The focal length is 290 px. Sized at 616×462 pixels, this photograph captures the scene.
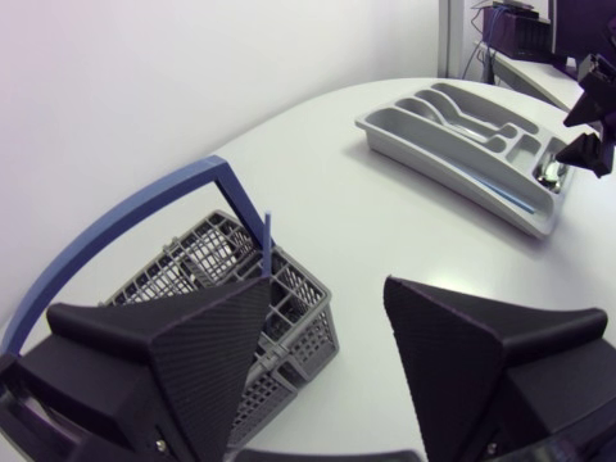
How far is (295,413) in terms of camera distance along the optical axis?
0.241 meters

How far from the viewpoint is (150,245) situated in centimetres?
42.7

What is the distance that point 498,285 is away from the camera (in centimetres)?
28.2

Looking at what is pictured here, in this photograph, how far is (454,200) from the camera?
0.381 metres

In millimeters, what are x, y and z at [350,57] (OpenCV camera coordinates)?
(119, -500, 725)

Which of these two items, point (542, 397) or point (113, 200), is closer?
point (542, 397)

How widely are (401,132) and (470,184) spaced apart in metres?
0.201

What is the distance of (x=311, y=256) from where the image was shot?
36.5 centimetres

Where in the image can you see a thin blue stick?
(267, 244)

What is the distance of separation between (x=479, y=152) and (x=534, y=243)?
0.540ft

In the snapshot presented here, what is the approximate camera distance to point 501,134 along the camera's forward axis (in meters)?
0.435

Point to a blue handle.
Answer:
(121, 220)

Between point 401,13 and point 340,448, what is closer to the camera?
point 340,448

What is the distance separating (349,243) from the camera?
1.204 feet

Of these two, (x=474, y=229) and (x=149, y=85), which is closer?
(x=474, y=229)

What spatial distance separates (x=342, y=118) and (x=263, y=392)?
1.806 feet

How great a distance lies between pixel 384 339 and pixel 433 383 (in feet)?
0.744

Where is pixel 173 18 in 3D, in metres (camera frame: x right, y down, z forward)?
(-0.258, -0.383, 0.389)

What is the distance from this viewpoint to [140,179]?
52.0 centimetres
